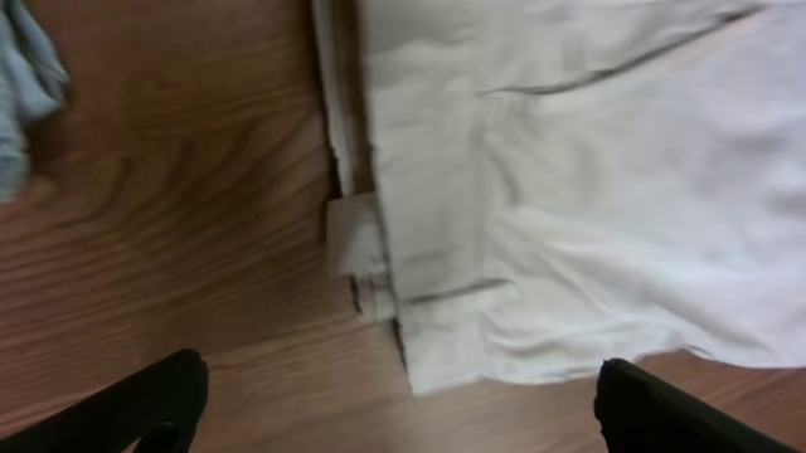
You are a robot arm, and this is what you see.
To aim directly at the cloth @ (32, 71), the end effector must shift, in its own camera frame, up.
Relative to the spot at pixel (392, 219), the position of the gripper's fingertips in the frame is lower.
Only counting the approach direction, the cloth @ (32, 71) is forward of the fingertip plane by 4.1 inches.
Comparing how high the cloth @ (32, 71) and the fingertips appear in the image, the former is higher.
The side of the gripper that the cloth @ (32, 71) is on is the left.
